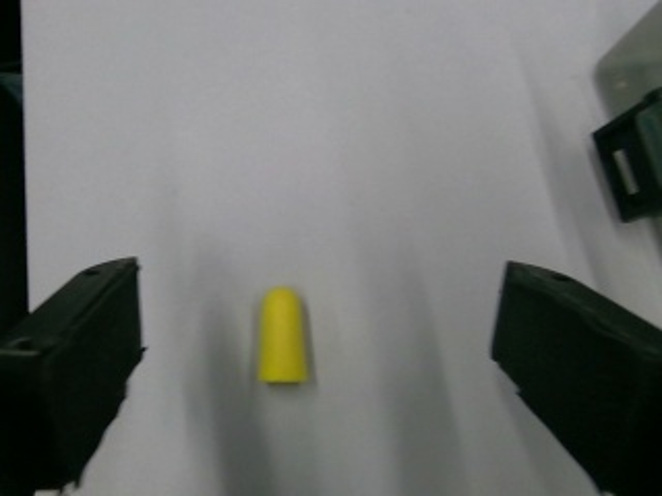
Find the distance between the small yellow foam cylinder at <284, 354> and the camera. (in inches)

Close to 4.4 inches.

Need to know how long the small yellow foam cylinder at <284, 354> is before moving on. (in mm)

Estimated 23 millimeters.

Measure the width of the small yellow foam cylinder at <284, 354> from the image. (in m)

I'd put it at 0.011 meters.

